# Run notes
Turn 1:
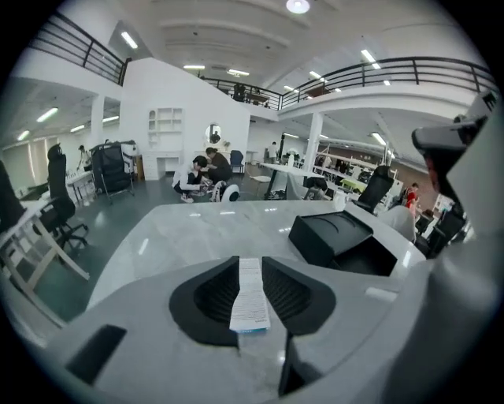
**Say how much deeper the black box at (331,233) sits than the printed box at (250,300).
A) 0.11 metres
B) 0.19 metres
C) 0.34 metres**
A

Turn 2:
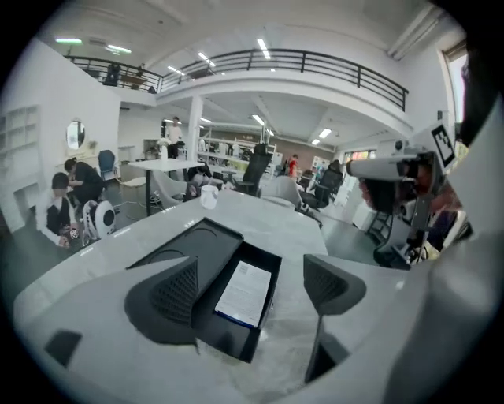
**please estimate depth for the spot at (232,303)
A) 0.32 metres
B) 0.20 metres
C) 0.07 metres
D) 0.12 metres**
B

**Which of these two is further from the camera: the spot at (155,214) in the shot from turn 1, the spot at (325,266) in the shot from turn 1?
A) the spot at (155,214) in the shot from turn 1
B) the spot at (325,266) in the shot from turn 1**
A

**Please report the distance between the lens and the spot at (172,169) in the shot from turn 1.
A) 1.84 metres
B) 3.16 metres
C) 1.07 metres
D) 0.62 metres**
B

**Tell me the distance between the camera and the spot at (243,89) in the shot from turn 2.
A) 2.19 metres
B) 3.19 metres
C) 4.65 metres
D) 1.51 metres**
A

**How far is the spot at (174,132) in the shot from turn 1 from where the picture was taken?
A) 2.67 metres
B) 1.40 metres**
A

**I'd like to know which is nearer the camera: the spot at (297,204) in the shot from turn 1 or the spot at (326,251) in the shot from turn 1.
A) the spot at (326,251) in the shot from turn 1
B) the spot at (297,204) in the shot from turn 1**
A

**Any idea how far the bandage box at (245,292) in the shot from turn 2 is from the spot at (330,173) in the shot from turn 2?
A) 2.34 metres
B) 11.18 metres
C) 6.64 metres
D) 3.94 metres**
A

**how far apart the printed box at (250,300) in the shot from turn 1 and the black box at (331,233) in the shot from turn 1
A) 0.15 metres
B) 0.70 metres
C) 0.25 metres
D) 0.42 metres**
C

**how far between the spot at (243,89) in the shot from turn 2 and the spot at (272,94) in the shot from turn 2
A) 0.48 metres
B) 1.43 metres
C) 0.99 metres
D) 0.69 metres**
D

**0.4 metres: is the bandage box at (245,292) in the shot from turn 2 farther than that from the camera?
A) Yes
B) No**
B

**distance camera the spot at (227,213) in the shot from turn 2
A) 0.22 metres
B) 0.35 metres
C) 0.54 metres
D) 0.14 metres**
C

